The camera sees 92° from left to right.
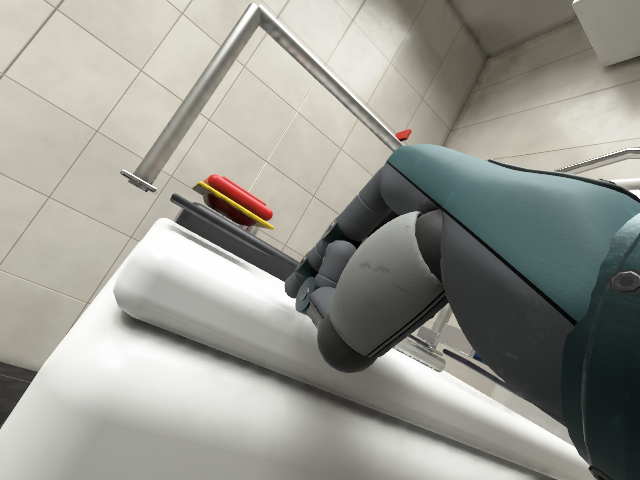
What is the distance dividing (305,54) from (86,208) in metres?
1.118

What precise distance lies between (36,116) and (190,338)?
56.28 inches

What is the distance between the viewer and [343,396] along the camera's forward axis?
20.3 centimetres

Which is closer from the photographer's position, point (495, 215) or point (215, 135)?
point (495, 215)

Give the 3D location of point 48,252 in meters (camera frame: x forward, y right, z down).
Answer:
(1.157, -1.016, 0.047)

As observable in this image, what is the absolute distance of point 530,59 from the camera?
1.764m

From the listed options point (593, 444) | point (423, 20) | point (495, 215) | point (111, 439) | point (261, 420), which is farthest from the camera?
point (423, 20)

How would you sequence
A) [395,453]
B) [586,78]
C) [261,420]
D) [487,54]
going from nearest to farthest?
[261,420], [395,453], [586,78], [487,54]

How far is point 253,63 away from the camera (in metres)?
1.422

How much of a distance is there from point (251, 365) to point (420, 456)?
0.461 ft

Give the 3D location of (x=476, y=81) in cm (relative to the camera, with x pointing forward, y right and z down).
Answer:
(207.1, 104.8, -106.1)

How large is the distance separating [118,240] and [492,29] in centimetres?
238.5

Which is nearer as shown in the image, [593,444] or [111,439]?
[593,444]

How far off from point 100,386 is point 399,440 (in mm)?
184

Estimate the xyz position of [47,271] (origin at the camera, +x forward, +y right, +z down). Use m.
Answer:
(1.161, -1.023, 0.118)

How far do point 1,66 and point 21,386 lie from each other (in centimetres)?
110.0

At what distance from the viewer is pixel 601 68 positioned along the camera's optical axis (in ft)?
4.496

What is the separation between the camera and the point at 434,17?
1863mm

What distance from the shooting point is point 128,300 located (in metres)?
0.140

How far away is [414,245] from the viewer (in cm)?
8.2

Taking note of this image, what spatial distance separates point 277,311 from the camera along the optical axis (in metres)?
0.174

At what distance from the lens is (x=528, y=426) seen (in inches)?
12.50

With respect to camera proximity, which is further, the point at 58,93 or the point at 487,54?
the point at 487,54
